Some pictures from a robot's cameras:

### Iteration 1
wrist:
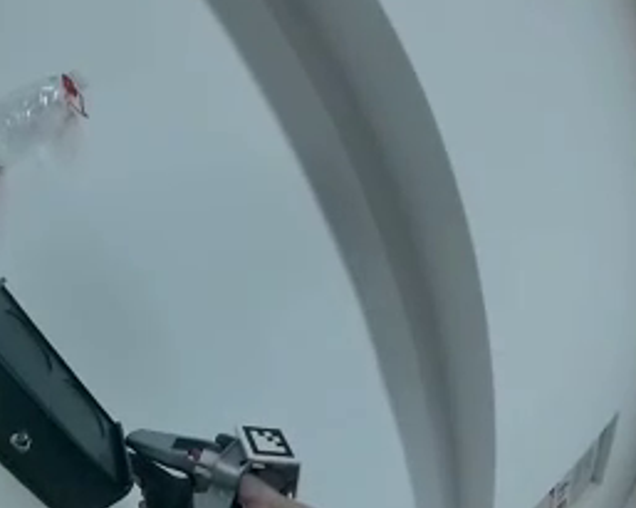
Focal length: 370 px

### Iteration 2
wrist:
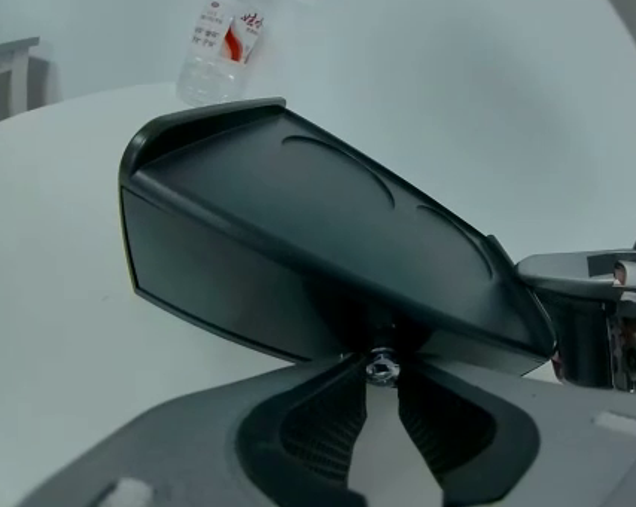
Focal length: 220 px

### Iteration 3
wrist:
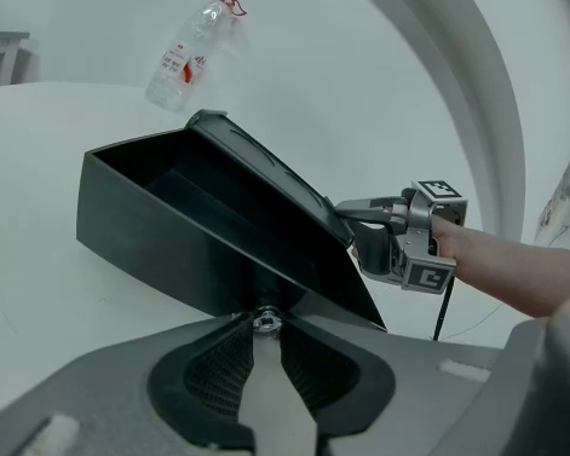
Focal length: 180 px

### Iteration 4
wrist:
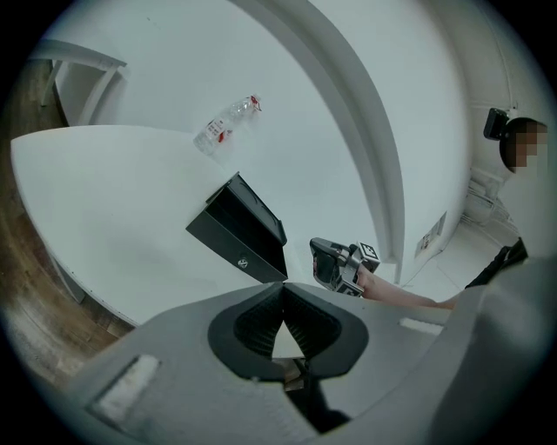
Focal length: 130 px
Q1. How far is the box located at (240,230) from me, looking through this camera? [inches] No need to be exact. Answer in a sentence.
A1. Along the camera's viewing axis, the box located at (240,230) is 13 inches out.

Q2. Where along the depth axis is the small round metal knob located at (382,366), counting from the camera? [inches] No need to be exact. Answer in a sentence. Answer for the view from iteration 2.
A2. The distance from the camera to the small round metal knob located at (382,366) is 4 inches.

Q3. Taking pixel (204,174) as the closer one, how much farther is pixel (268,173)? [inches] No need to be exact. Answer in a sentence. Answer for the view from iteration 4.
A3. Subtracting the depth of pixel (204,174) from that of pixel (268,173) gives 9 inches.

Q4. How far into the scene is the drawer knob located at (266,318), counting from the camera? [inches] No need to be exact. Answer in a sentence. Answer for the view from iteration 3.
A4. As far as I can tell, the drawer knob located at (266,318) is 4 inches from the camera.

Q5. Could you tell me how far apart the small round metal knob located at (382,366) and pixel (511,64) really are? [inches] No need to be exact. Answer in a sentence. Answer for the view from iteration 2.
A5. The direct distance between the small round metal knob located at (382,366) and pixel (511,64) works out to 17 inches.

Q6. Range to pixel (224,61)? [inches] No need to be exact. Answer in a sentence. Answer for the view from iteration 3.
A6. In camera coordinates, pixel (224,61) has a depth of 13 inches.

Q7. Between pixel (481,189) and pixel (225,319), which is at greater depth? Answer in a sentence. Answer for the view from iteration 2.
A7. Looking at pixel (481,189) and pixel (225,319), the one further back is pixel (481,189).

